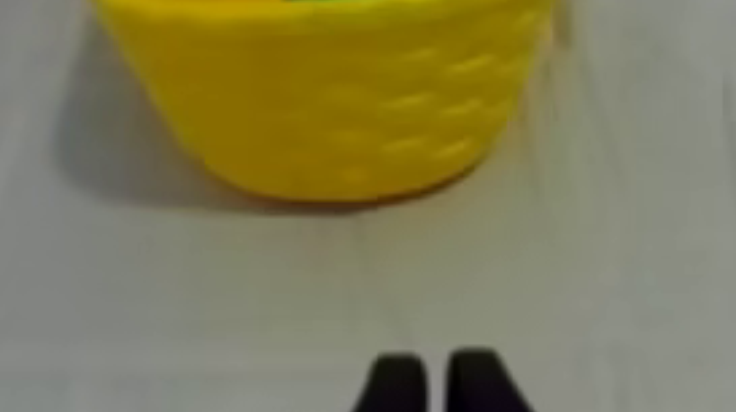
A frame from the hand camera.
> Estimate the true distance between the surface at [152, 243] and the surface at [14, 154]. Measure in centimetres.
~10.5 centimetres
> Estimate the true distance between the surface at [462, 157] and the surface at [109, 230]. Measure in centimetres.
~16.5 centimetres
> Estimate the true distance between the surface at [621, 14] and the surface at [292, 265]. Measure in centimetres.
~23.2 centimetres
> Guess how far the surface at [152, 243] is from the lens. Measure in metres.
The surface at [152, 243] sits about 0.465 metres away.
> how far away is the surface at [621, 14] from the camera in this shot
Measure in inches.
Depth: 21.4 inches.
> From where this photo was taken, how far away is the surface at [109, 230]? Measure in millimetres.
Depth: 473 millimetres.
